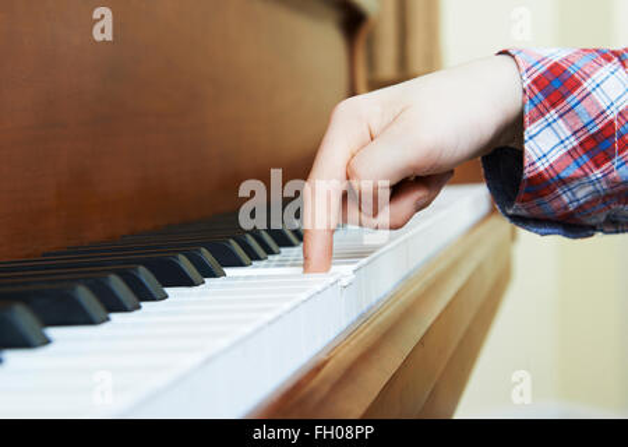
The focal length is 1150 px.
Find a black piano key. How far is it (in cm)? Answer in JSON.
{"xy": [187, 252], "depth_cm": 50.5}
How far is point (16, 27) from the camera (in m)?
0.546
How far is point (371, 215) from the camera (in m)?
0.540
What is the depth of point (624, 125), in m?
0.579
